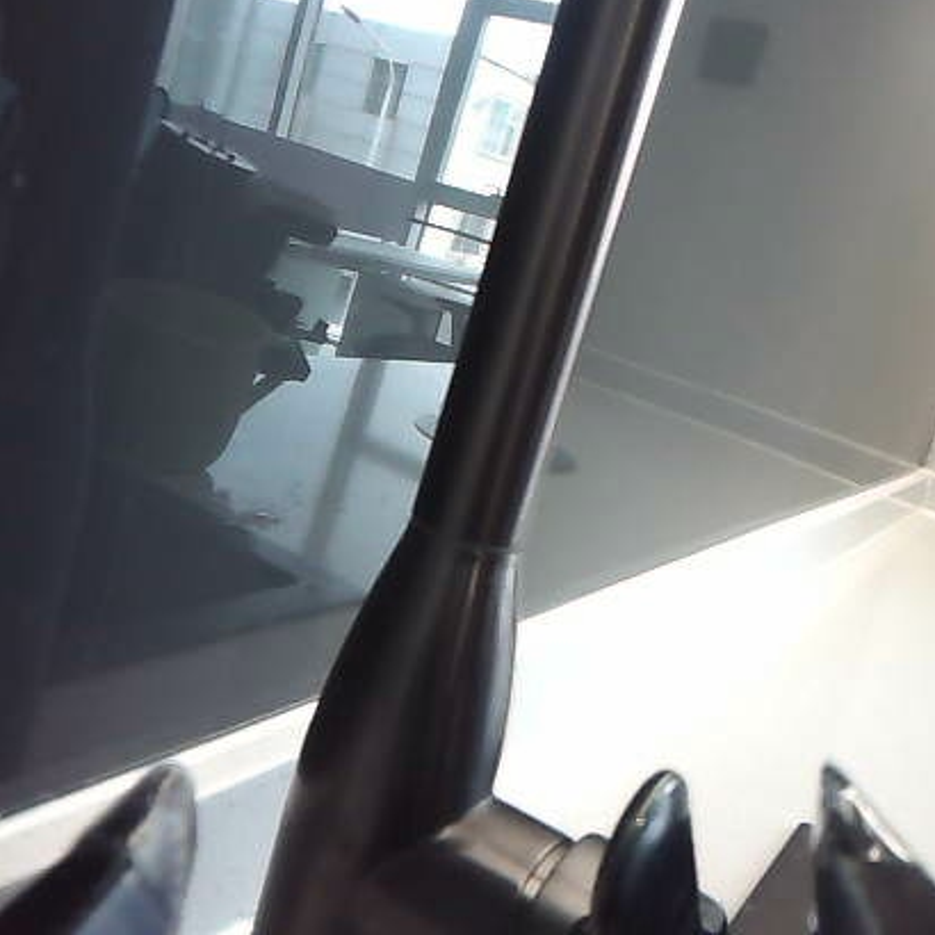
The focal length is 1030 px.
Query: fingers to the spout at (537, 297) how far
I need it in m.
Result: 0.124
